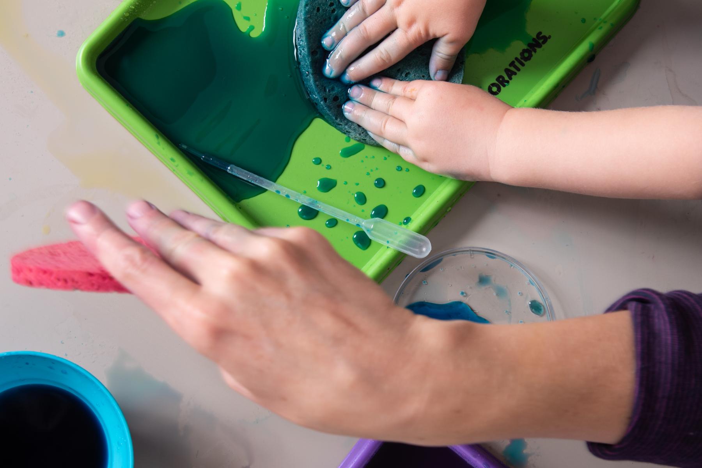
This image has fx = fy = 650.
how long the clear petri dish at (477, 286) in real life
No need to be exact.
87 millimeters.
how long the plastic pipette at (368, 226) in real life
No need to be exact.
150 millimeters.
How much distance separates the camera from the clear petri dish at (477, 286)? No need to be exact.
386 millimeters.
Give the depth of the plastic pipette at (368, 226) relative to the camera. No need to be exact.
365 millimeters.
